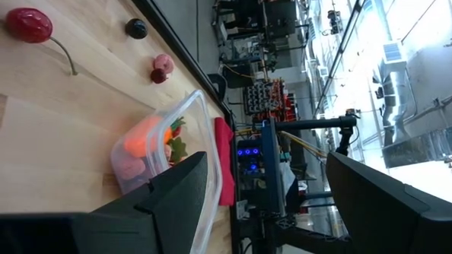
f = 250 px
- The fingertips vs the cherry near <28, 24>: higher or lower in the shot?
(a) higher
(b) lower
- b
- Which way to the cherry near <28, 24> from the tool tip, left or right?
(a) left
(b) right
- a
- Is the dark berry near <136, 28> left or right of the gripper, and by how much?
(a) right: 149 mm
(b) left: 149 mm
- b
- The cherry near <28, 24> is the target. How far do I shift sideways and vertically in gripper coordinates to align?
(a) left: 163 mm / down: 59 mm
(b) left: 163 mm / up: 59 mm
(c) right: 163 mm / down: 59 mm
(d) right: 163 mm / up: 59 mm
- b
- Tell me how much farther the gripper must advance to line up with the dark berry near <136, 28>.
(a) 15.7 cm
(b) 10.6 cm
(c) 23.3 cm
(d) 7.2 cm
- c
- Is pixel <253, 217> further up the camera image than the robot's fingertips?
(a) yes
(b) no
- b
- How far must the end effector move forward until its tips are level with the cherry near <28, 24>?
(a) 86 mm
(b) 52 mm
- a
